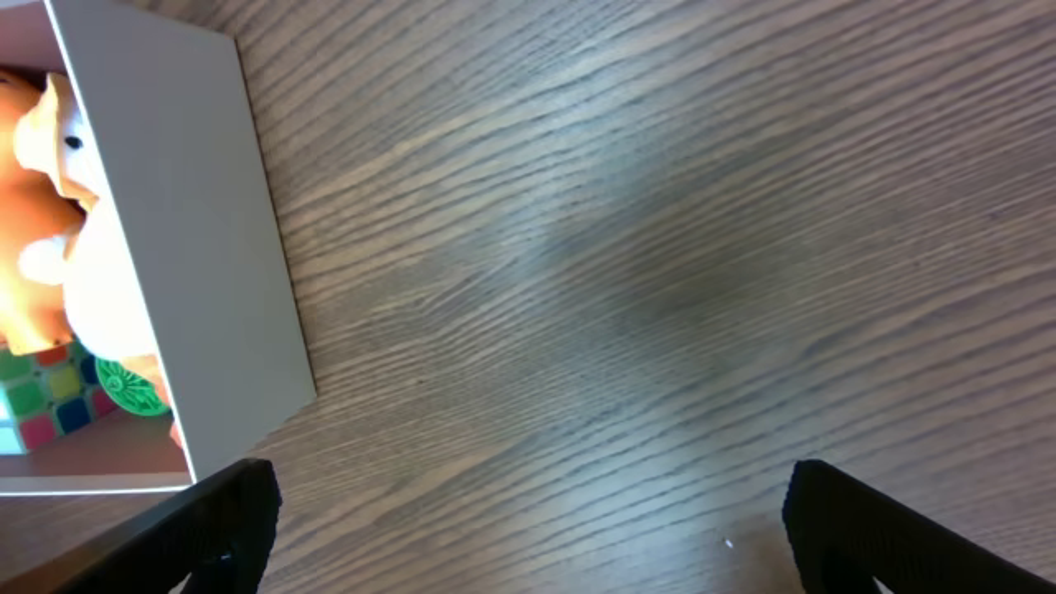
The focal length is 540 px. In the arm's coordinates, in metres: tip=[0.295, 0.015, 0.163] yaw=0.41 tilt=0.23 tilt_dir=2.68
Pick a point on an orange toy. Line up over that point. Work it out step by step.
Orange toy: at (38, 215)
Where the gripper would land: (577, 278)
Error right in the picture ≈ -0.256 m
Error up in the picture ≈ 0.028 m
Picture right, in the arm's axes = (cos(yaw), sin(yaw)) = (cos(0.41), sin(0.41)) = (0.917, 0.399)
Picture up, in the arm's axes = (-sin(yaw), cos(yaw)) = (-0.399, 0.917)
Move = error right × picture right + error up × picture up = -0.256 × (0.917, 0.399) + 0.028 × (-0.399, 0.917) = (-0.246, -0.076) m
Goal = tip + move = (0.295, 0.015) + (-0.246, -0.076) = (0.049, -0.061) m
Length of the move = √((-0.246)² + (-0.076)²) = 0.257 m
Lined up already (within 0.02 m)? 0.257 ≥ 0.02, so no
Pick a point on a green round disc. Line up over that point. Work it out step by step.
Green round disc: at (126, 386)
Where the gripper would land: (577, 278)
Error right in the picture ≈ -0.238 m
Error up in the picture ≈ -0.064 m
Picture right, in the arm's axes = (cos(yaw), sin(yaw)) = (cos(0.41), sin(0.41)) = (0.917, 0.399)
Picture up, in the arm's axes = (-sin(yaw), cos(yaw)) = (-0.399, 0.917)
Move = error right × picture right + error up × picture up = -0.238 × (0.917, 0.399) + (-0.064) × (-0.399, 0.917) = (-0.193, -0.154) m
Goal = tip + move = (0.295, 0.015) + (-0.193, -0.154) = (0.102, -0.139) m
Length of the move = √((-0.193)² + (-0.154)²) = 0.247 m
Lined up already (within 0.02 m)? 0.247 ≥ 0.02, so no
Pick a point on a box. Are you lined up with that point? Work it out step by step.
Box: at (152, 66)
Where the gripper would land: (577, 278)
Error right in the picture ≈ -0.168 m
Error up in the picture ≈ 0.092 m
Picture right, in the arm's axes = (cos(yaw), sin(yaw)) = (cos(0.41), sin(0.41)) = (0.917, 0.399)
Picture up, in the arm's axes = (-sin(yaw), cos(yaw)) = (-0.399, 0.917)
Move = error right × picture right + error up × picture up = -0.168 × (0.917, 0.399) + 0.092 × (-0.399, 0.917) = (-0.191, 0.017) m
Goal = tip + move = (0.295, 0.015) + (-0.191, 0.017) = (0.104, 0.032) m
Length of the move = √((-0.191)² + 0.017²) = 0.192 m
Lined up (within 0.02 m)? 0.192 ≥ 0.02, so no
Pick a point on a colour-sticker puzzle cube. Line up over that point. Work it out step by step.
Colour-sticker puzzle cube: at (53, 395)
Where the gripper would land: (577, 278)
Error right in the picture ≈ -0.278 m
Error up in the picture ≈ -0.069 m
Picture right, in the arm's axes = (cos(yaw), sin(yaw)) = (cos(0.41), sin(0.41)) = (0.917, 0.399)
Picture up, in the arm's axes = (-sin(yaw), cos(yaw)) = (-0.399, 0.917)
Move = error right × picture right + error up × picture up = -0.278 × (0.917, 0.399) + (-0.069) × (-0.399, 0.917) = (-0.227, -0.174) m
Goal = tip + move = (0.295, 0.015) + (-0.227, -0.174) = (0.068, -0.159) m
Length of the move = √((-0.227)² + (-0.174)²) = 0.286 m
Lined up already (within 0.02 m)? 0.286 ≥ 0.02, so no
